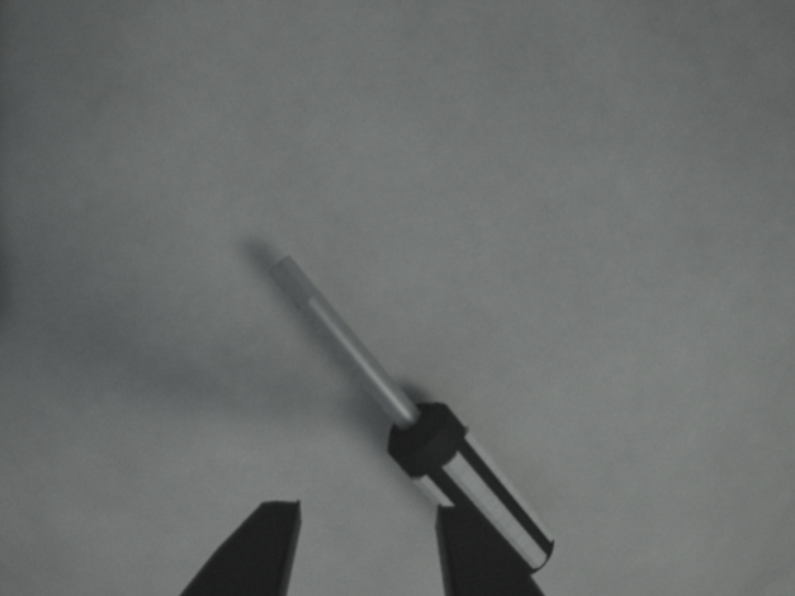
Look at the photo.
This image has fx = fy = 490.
So if I just push forward from here, do I pass within 1.9 inches of point (594, 199)?
A) Yes
B) No
B
So if I just push forward from here, do I pass within 1.1 inches of the screwdriver located at (427, 434)?
A) Yes
B) No
A
So if I just push forward from here, do I pass within 2 inches of point (98, 142)?
A) No
B) Yes
A
